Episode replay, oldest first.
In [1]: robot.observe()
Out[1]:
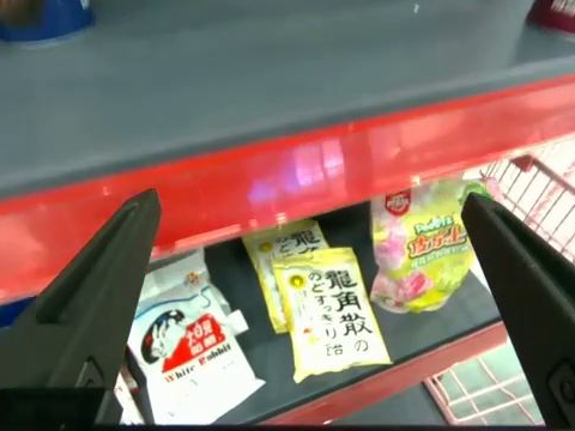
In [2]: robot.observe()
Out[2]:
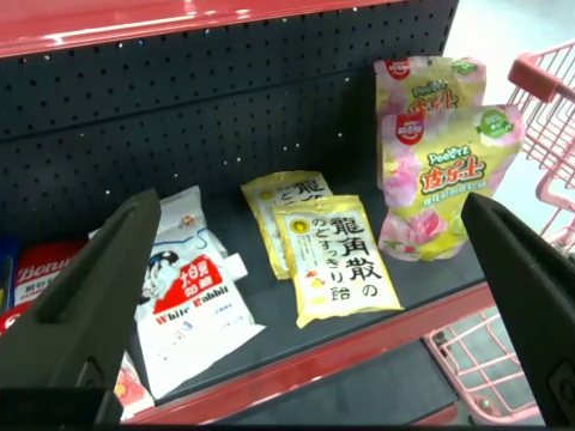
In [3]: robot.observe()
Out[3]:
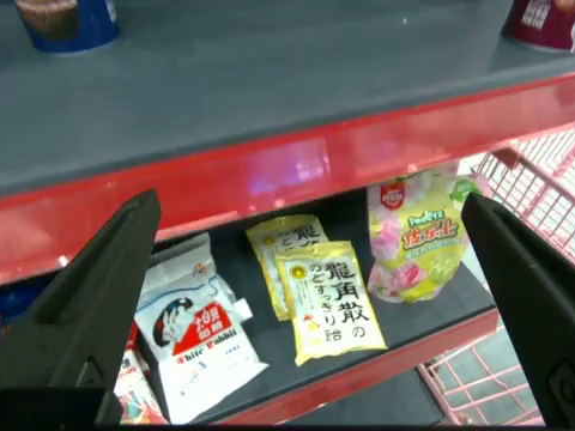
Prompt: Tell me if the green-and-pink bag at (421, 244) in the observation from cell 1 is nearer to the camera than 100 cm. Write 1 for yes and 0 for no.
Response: 1

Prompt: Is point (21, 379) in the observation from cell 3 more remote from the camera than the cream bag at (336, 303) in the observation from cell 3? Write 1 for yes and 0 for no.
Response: 0

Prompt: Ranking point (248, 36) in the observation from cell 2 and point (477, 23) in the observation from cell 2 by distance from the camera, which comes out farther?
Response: Point (477, 23) in the observation from cell 2.

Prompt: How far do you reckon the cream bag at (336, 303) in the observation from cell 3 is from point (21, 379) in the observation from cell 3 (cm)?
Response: About 53.5 cm.

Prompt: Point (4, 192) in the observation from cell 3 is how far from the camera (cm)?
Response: About 18.4 cm.

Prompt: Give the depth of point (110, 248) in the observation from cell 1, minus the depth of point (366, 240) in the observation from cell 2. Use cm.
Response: -43.1 cm.

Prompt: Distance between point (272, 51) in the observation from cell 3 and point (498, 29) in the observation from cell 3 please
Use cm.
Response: About 18.5 cm.

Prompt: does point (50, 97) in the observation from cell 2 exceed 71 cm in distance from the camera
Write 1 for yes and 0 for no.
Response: 0

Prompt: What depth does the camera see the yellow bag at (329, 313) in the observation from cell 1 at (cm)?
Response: About 54.3 cm.

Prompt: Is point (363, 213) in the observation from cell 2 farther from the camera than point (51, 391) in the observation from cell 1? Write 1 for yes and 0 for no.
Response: 1

